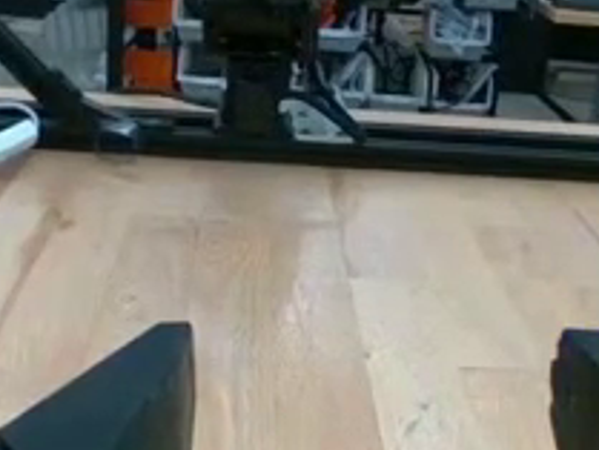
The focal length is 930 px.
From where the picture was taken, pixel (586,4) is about 87.4 inches away.
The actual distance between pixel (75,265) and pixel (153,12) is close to 92.9 inches.
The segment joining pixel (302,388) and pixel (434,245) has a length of 8.2 inches.
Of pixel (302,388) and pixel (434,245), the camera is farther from pixel (434,245).
